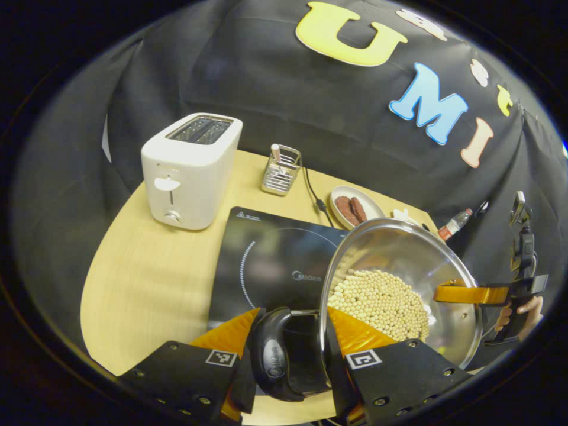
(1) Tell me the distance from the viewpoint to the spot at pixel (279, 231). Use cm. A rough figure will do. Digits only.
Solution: 34
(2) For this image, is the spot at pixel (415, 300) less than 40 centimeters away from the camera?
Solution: Yes.
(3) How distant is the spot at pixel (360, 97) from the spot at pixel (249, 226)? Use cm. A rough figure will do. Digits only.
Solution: 56
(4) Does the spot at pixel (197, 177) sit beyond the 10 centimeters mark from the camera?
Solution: Yes.
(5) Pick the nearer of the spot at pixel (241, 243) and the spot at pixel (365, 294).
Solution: spot at pixel (365, 294)
